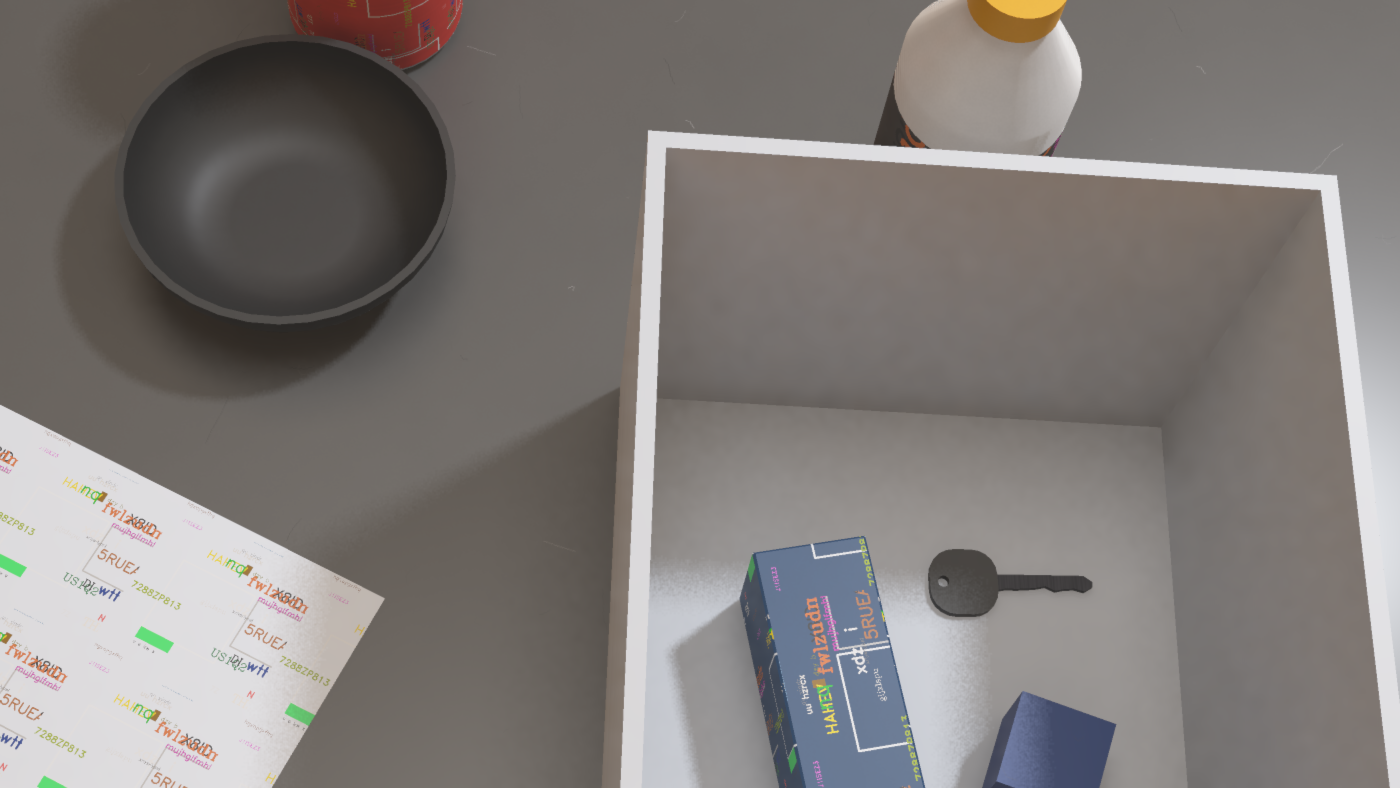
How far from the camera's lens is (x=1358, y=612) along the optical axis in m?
0.57

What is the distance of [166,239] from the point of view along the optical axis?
0.75 m

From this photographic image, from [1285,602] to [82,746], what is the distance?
380mm

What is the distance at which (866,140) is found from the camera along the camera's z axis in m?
0.81

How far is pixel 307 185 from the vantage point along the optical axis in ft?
2.55

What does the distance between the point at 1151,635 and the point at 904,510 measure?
0.310 feet

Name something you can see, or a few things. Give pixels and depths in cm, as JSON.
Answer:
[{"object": "key", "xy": [984, 583], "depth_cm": 73.0}]

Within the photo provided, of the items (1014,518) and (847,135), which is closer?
(1014,518)

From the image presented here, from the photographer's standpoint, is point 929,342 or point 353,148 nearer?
point 929,342

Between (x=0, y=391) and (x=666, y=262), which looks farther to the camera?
(x=0, y=391)

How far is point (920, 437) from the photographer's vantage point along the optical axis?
0.76 m

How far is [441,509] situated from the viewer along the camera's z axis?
0.73 metres

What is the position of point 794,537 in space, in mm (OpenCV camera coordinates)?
(33, 50, 734)

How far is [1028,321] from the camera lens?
692 mm

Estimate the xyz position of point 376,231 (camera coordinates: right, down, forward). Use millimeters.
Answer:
(-117, -59, 771)

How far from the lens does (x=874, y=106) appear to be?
81.6 cm

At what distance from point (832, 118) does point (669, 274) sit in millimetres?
169

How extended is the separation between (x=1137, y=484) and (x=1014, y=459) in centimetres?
4.4
